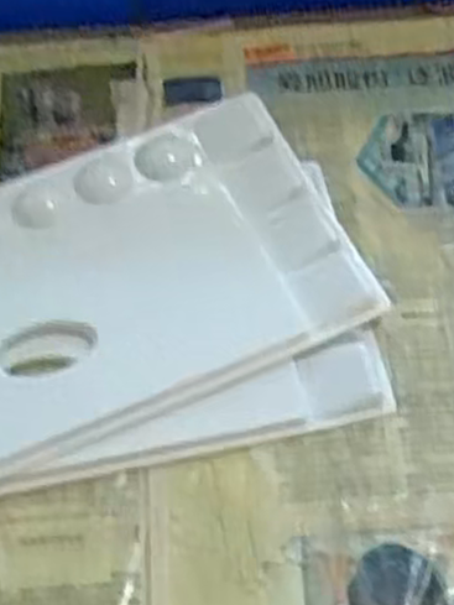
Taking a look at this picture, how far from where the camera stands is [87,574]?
414mm

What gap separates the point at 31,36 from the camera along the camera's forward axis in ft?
2.034

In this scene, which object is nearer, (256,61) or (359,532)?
(359,532)

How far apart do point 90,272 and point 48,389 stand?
0.066 metres

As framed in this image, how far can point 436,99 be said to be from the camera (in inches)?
22.17

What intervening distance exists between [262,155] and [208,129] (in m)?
0.034

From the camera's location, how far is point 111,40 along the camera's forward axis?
0.599 meters

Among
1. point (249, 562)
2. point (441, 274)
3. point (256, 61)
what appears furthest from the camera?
point (256, 61)

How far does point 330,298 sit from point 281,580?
14.1cm

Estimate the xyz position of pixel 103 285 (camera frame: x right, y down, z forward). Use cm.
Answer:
(-6.0, -0.8, 48.9)

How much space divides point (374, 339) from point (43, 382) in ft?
0.521

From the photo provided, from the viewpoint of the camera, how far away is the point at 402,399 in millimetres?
454

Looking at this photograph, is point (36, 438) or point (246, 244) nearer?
point (36, 438)

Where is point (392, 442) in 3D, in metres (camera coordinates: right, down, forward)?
(0.077, 0.064, 0.440)

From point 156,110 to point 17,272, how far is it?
0.133 m

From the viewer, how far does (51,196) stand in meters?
0.526

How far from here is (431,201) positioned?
524 mm

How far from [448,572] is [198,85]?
1.033 feet

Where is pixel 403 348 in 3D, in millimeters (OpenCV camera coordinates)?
(86, 22, 470)

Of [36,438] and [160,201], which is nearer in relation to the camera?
[36,438]

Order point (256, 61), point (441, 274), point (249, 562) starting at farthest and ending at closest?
point (256, 61) → point (441, 274) → point (249, 562)

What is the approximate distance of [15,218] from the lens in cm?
51.9

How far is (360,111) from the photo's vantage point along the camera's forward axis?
0.561m
